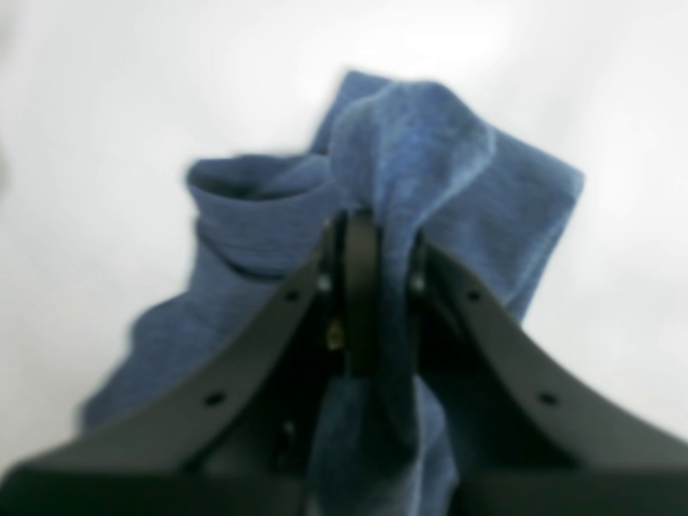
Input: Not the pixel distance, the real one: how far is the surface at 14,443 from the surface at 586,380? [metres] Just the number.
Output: 0.293
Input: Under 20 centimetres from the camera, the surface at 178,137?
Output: no
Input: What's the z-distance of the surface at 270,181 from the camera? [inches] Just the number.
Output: 8.1
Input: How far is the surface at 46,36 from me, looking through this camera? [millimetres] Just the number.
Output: 288
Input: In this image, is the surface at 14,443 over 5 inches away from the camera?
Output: yes
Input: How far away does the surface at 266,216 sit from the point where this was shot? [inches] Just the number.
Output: 7.8
